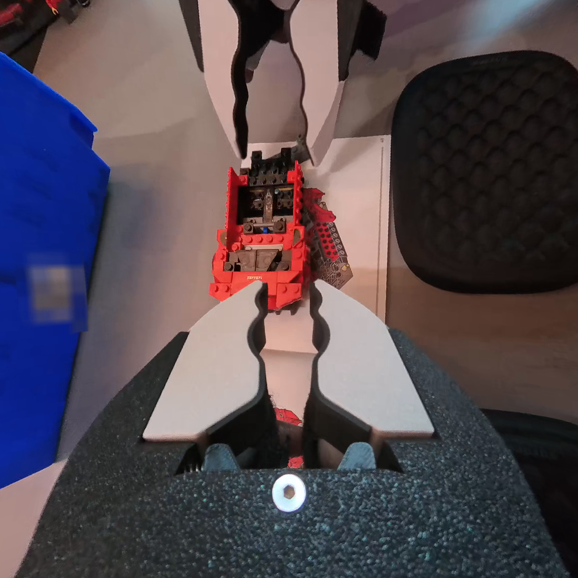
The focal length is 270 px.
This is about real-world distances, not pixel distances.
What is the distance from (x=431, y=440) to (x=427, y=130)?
22.0 cm

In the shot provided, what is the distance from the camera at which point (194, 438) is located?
0.061 m

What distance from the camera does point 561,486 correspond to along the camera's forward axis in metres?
0.133

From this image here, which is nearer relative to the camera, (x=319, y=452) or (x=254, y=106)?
(x=319, y=452)

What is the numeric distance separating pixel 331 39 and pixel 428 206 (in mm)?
113

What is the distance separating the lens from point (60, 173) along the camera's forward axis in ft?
0.723

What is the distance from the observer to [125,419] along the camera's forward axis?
66mm

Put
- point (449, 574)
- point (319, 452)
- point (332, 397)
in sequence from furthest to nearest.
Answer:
point (319, 452) > point (332, 397) > point (449, 574)

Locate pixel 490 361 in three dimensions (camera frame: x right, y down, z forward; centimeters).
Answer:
(12.9, 4.7, 17.3)

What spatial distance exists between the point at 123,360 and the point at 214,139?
0.217 metres

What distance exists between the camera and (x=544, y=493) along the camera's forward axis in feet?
0.439

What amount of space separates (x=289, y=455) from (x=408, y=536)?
154 mm

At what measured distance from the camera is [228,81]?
0.184m

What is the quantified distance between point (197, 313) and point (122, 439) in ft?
0.546

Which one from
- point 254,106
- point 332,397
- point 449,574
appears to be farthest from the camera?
point 254,106

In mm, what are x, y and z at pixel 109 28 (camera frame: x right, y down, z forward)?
(-217, -312, 350)

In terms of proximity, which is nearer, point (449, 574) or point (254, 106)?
point (449, 574)

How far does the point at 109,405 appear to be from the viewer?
6.9 centimetres

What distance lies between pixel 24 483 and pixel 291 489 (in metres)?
0.289

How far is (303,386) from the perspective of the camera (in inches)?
7.45

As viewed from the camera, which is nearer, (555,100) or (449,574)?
(449,574)

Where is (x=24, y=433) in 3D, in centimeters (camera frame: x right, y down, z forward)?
(-18.6, 10.3, 18.7)

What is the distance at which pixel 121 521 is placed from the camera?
0.045m
